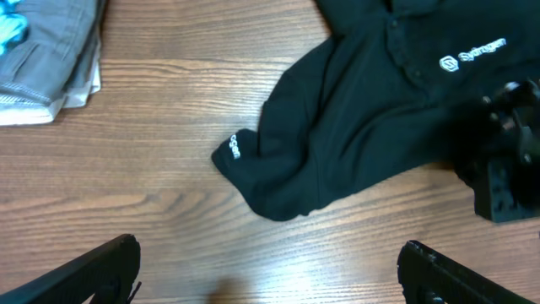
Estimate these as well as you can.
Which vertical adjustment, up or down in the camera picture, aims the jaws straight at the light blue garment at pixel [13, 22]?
up
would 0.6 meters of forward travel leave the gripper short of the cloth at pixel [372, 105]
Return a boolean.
false
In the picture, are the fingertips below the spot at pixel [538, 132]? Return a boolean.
true
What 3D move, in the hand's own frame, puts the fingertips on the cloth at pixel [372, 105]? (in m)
0.124 right, 0.024 down and 0.256 forward
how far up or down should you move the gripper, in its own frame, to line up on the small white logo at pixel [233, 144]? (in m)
0.057 down
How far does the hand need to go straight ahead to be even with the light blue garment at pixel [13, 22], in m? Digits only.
0.204
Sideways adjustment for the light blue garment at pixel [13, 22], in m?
0.235 left
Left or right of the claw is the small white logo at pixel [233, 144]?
left
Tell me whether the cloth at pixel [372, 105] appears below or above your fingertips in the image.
above
